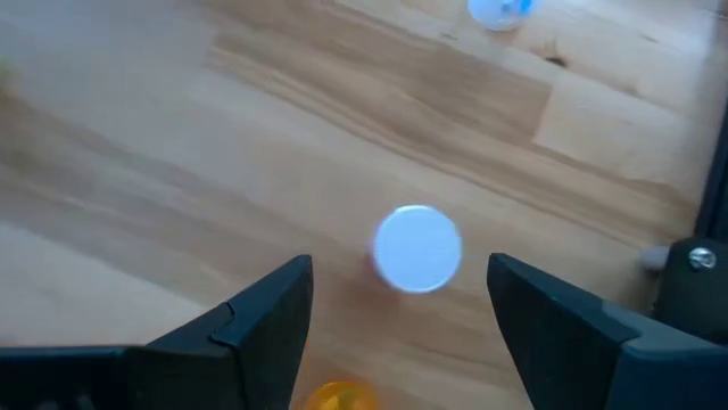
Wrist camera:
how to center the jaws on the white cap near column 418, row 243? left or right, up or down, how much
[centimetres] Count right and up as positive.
+0.3, +0.7

